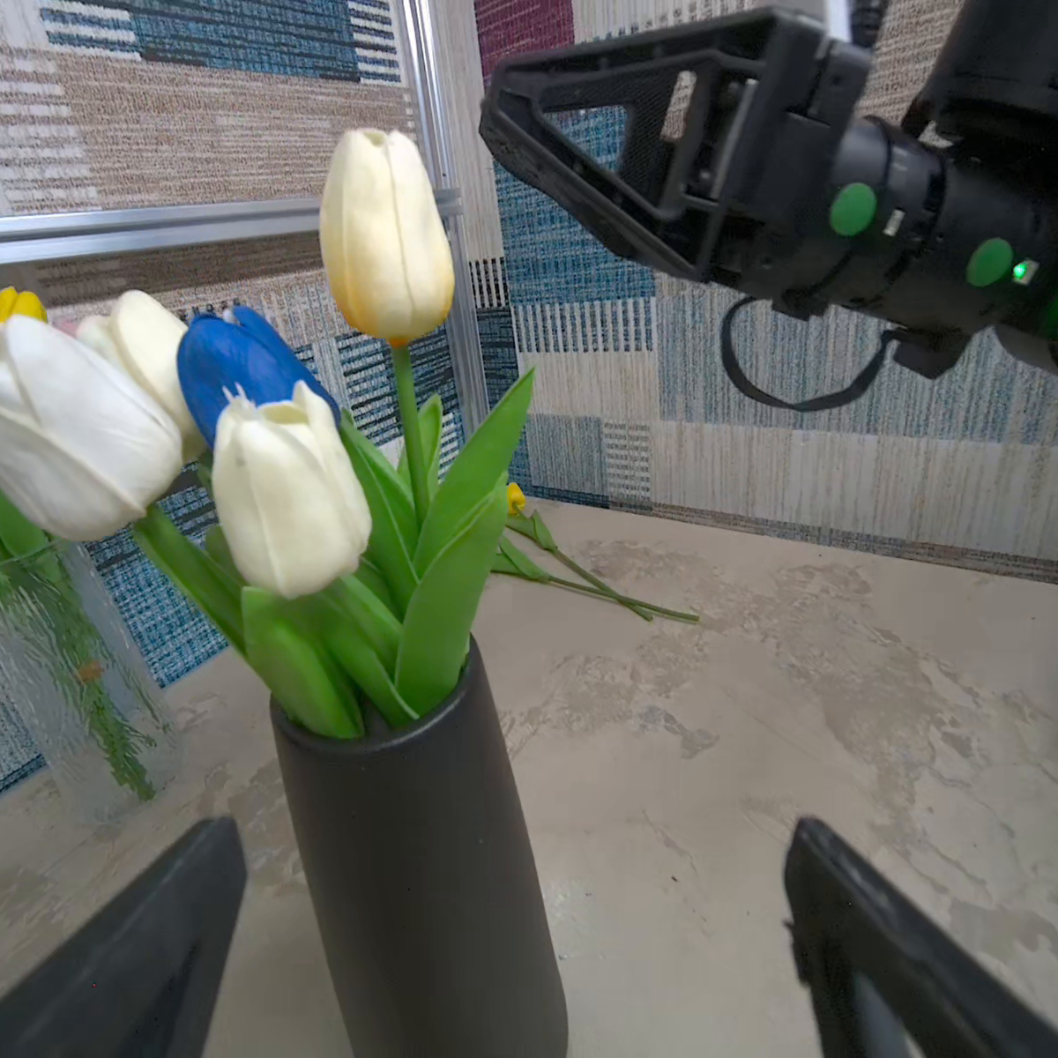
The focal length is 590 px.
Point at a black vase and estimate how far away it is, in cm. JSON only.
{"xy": [402, 802], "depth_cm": 17.9}
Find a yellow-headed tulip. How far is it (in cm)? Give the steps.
Position in the image: (378, 226)
Opposite edges: (322, 251), (441, 219)
Apparent size = sqrt((441 - 322)^2 + (251 - 219)^2) = 123 px
Real size: about 3.0 cm
Distance from the camera = focal length * real size / apparent size = 590 * 3.0 / 123 = 14.4 cm
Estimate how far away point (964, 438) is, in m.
0.58
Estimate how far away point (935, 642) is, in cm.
48.7
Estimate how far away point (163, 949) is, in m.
0.07
